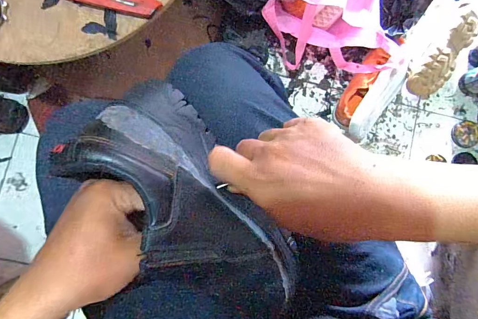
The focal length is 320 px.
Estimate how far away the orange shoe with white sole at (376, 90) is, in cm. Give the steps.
Endpoints: (404, 54), (350, 138)
Actual span ≈ 26.4 cm
Span in pixels = sqrt((404 - 350)^2 + (138 - 54)^2) = 100 px
Distance = focal length * actual span / span in pixels = 320 * 26.4 / 100 = 84.5 cm
